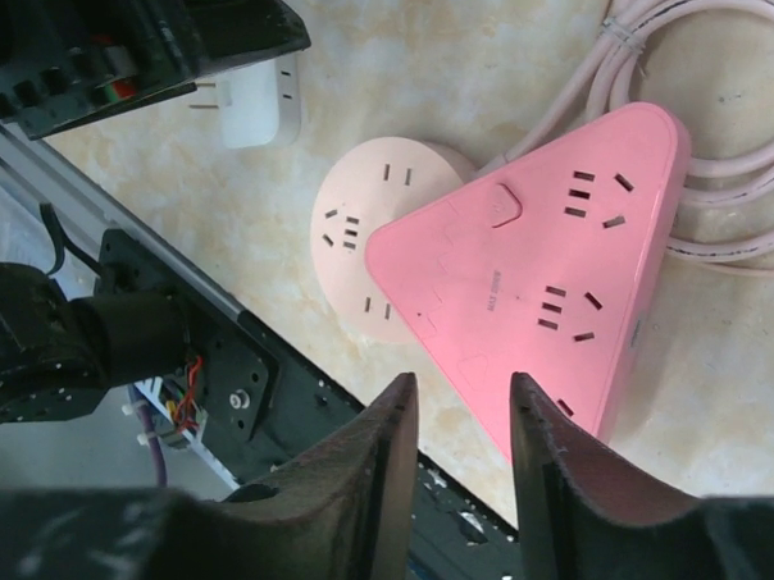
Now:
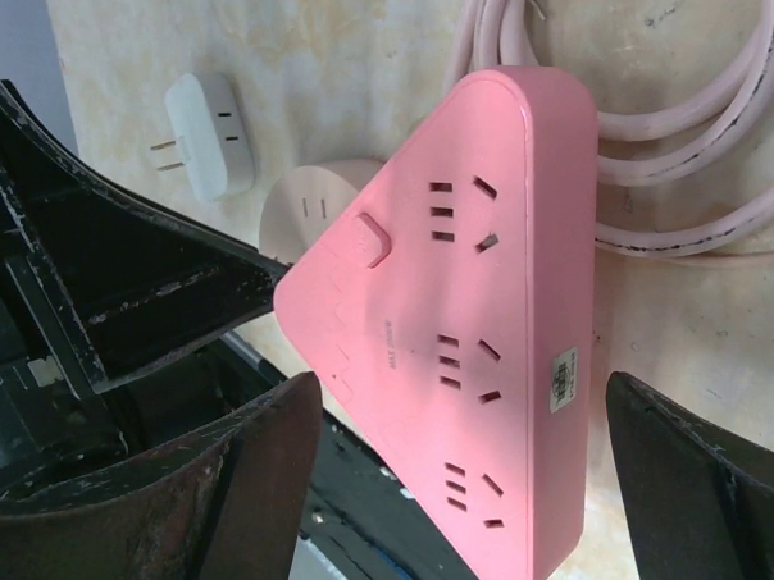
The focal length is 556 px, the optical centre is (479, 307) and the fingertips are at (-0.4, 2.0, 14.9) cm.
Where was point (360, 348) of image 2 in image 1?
[457, 292]
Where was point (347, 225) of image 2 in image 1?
[482, 191]
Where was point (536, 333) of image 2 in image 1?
[640, 291]
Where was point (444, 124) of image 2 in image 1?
[600, 133]
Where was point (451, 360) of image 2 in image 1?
[554, 306]
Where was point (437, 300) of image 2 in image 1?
[554, 259]
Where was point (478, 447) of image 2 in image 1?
[560, 376]
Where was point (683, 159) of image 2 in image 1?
[735, 195]
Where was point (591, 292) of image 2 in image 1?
[656, 276]
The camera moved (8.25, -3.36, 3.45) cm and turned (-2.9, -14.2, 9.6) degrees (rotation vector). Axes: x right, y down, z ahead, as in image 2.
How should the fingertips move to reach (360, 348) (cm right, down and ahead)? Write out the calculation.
In image 1: (457, 292)
Lens distortion: small
With the camera's turn undone = (457, 292) rotated by (2.9, 14.2, -9.6) degrees = (591, 255)
Disparity in x = 591 − 360 = 231 px
Pixels from centre = 591 − 479 = 112 px
Depth = (focal length × move right − pixels from centre × move ahead) / disparity = (556 × 8.25 − 112 × 3.45) / 231 = (4587 − 386.4) / 231 = 4200.6 / 231 = 18.2 cm
Right of the camera = (x − centre x) × depth / focal length = (360 − 479) × 18.2 / 556 = -3.9 cm
Down from the camera = (y − centre y) × depth / focal length = (348 − 307) × 18.2 / 556 = 1.3 cm
From the fingertips = (right, down, depth) − fingertips = (-3.9, 1.3, 18.2) − (-0.4, 2.0, 14.9) = (-3.5, -0.7, 3.3) cm
Is that point where the fingertips would close? no
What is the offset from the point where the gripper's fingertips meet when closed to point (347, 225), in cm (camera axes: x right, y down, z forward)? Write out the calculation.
In image 1: (482, 191)
Lens distortion: small
With the camera's turn undone = (482, 191) rotated by (2.9, 14.2, -9.6) degrees = (600, 147)
Disparity in x = 600 − 347 = 253 px
Pixels from centre = 600 − 479 = 121 px
Depth = (focal length × move right − pixels from centre × move ahead) / disparity = (556 × 8.25 − 121 × 3.45) / 253 = (4587 − 417.45) / 253 = 4169.55 / 253 = 16.5 cm
Right of the camera = (x − centre x) × depth / focal length = (347 − 479) × 16.5 / 556 = -3.9 cm
Down from the camera = (y − centre y) × depth / focal length = (225 − 307) × 16.5 / 556 = -2.4 cm
From the fingertips = (right, down, depth) − fingertips = (-3.9, -2.4, 16.5) − (-0.4, 2.0, 14.9) = (-3.5, -4.4, 1.6) cm
Is that point where the fingertips would close? no
